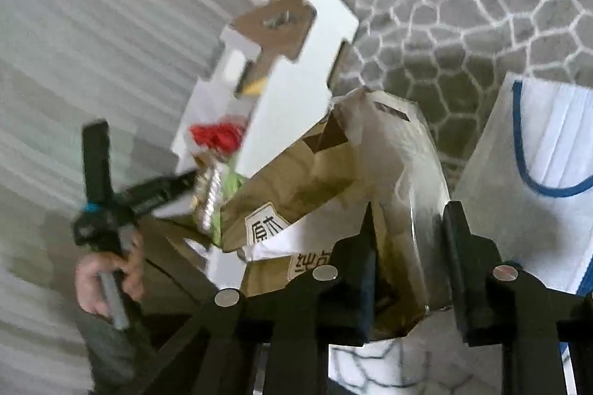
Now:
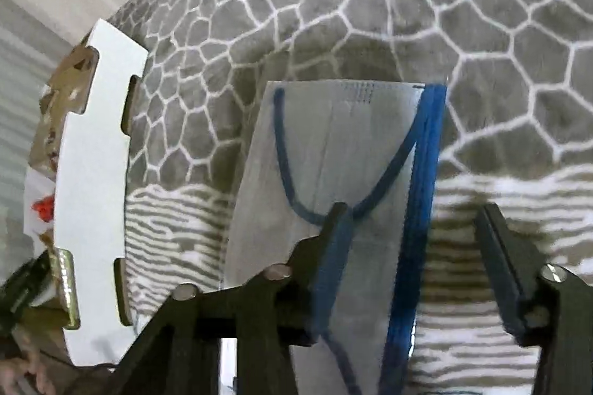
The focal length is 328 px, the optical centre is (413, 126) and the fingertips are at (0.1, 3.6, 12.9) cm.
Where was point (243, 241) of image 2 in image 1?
[470, 198]
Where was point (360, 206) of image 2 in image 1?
[580, 186]
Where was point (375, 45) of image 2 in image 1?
out of view
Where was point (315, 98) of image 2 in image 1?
[554, 97]
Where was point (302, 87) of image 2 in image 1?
[541, 85]
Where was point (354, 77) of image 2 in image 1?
[585, 86]
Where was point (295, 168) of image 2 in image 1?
[530, 149]
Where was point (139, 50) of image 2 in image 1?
[352, 18]
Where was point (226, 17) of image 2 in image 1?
[456, 8]
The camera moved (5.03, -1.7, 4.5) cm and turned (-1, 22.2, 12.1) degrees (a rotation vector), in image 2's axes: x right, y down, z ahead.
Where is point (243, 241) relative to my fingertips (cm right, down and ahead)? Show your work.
In image 1: (470, 198)
Lens distortion: too large to triangulate
Estimated depth ~ 14.0 cm
Right of the camera ~ -8.4 cm
Down from the camera ~ 5.7 cm
Offset = (right, down, depth) - fingertips = (-8.4, 5.7, 14.0) - (0.1, 3.6, 12.9) = (-8.5, 2.1, 1.1) cm
Between the fingers? no
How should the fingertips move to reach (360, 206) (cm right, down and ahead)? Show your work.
In image 1: (580, 186)
Lens distortion: too large to triangulate
Estimated depth ~ 13.5 cm
Right of the camera ~ -2.3 cm
Down from the camera ~ 3.4 cm
Offset = (right, down, depth) - fingertips = (-2.3, 3.4, 13.5) - (0.1, 3.6, 12.9) = (-2.4, -0.2, 0.6) cm
Between the fingers? maybe
